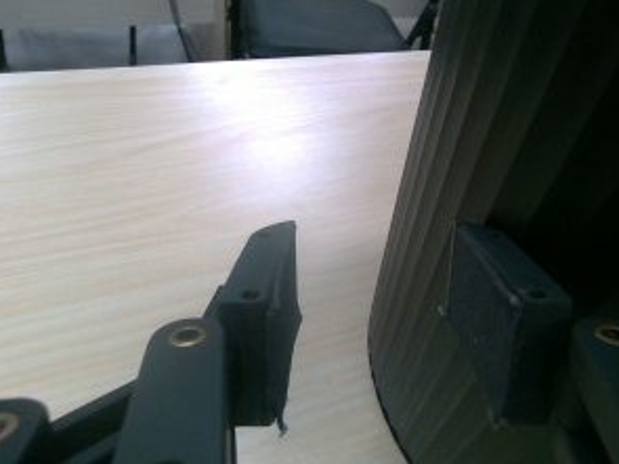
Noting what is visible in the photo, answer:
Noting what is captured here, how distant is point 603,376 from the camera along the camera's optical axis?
0.057 meters

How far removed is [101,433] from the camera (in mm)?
66

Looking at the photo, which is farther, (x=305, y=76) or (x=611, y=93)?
(x=305, y=76)

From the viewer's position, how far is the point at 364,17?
1.126 metres

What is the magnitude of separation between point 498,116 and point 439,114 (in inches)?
0.86

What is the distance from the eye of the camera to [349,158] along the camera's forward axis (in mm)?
314

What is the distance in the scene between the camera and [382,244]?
0.259 m

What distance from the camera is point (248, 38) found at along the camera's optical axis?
0.969 m

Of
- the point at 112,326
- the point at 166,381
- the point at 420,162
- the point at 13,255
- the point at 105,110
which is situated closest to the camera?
the point at 166,381

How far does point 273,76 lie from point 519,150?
0.326 m

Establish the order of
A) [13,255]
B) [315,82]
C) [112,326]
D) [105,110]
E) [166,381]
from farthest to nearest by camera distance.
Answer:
[315,82]
[105,110]
[13,255]
[112,326]
[166,381]

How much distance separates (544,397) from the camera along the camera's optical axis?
73 millimetres

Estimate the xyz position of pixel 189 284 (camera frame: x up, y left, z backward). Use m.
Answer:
(-0.026, 0.058, -0.226)

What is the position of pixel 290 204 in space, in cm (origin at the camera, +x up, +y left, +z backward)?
(1.6, 1.1, -27.5)

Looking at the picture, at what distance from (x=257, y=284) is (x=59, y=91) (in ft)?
1.055

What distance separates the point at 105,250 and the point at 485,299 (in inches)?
8.04

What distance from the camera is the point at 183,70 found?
374 mm

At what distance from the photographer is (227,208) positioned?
266 millimetres

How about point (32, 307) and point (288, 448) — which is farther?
point (32, 307)

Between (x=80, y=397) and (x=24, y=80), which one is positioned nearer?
(x=80, y=397)

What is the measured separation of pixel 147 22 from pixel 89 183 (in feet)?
4.323

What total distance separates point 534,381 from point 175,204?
0.740 ft

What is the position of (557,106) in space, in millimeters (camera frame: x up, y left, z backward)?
(22, -43, -76)
